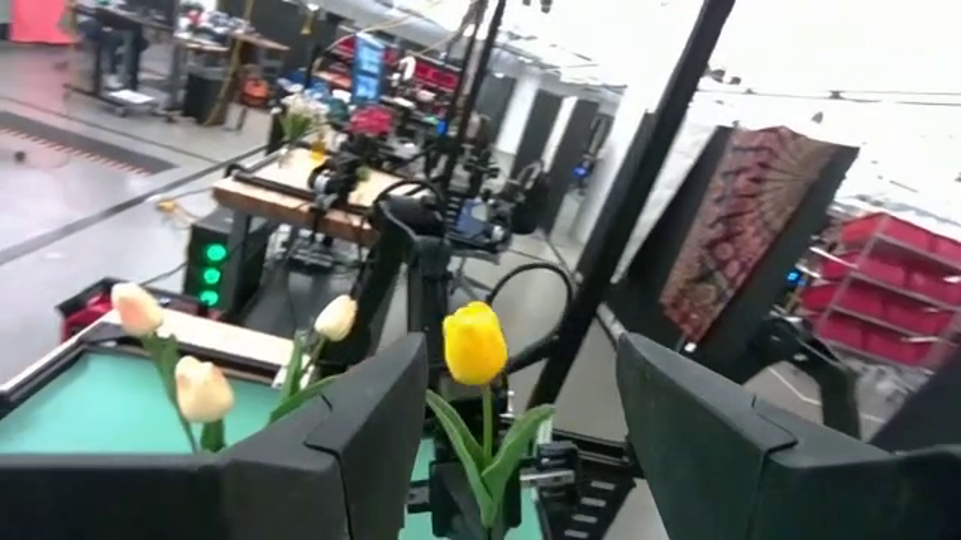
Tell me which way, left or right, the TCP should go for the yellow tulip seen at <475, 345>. left
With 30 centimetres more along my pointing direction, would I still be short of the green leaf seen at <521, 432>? no
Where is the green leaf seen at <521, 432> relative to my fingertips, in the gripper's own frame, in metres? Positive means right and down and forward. (0.018, 0.179, 0.203)
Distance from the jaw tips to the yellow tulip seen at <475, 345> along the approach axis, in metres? 0.145
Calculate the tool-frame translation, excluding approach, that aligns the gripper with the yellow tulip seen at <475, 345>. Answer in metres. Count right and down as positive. (-0.015, 0.075)
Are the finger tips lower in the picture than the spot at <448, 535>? no
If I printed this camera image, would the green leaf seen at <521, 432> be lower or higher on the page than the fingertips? lower
